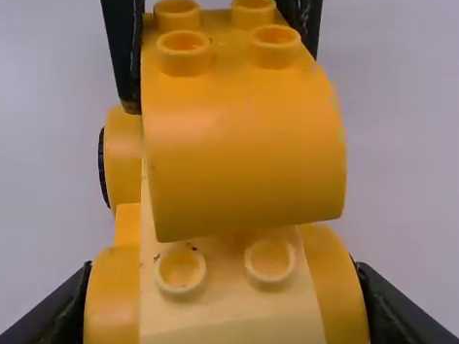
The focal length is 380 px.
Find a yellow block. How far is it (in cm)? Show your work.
Location: (244, 145)
Edges: (143, 124), (335, 98)
Size in the image = sqrt((335 - 143)^2 + (124 - 98)^2) = 194 px
Actual size ≈ 3.3 cm
Distance = focal length * actual size / size in the image = 380 * 3.3 / 194 = 6.5 cm
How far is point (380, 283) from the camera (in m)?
0.077
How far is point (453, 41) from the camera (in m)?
0.190
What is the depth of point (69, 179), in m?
0.134
